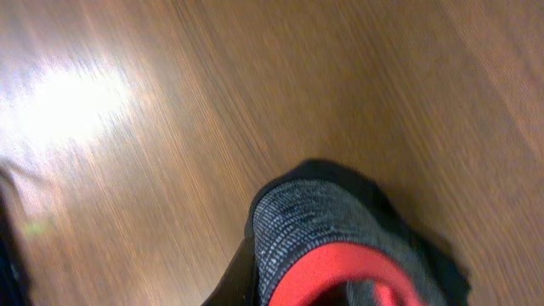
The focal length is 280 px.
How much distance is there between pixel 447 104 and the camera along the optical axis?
0.958 ft

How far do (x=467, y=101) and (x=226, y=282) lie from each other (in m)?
0.326

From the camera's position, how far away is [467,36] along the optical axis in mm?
294

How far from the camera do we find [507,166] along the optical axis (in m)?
0.281

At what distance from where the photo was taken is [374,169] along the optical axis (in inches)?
11.65

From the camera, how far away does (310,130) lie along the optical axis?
0.307 metres

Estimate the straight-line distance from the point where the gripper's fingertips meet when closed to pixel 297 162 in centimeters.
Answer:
21.5

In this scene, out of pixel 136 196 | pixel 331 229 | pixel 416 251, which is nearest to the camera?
pixel 331 229

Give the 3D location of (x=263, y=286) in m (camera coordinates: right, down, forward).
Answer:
(-0.001, 0.033, 0.068)

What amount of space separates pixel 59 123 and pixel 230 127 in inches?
8.70

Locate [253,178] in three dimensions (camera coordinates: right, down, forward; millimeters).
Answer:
(-18, 30, 310)

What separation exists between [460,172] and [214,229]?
271 mm

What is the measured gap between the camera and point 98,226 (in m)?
0.328

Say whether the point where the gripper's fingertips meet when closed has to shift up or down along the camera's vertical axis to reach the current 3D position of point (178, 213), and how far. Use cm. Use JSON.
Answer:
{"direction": "down", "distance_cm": 3.6}

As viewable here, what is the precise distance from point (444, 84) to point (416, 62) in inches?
1.46

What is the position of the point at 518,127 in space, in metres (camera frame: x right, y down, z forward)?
(0.256, -0.025, 0.282)

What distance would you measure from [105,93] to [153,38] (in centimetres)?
8.9

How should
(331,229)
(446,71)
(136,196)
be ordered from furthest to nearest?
(136,196) → (446,71) → (331,229)

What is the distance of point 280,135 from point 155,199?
163 mm

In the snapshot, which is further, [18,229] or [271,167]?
[18,229]

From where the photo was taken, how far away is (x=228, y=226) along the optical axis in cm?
31.0

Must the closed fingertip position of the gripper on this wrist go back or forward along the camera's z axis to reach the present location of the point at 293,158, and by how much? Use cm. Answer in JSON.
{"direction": "forward", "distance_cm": 21.2}

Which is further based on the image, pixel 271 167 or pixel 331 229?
pixel 271 167

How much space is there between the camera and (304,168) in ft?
0.993

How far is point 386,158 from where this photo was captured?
0.295 m

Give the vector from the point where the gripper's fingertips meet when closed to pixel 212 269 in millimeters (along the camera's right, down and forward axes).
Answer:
(-64, 97, 214)
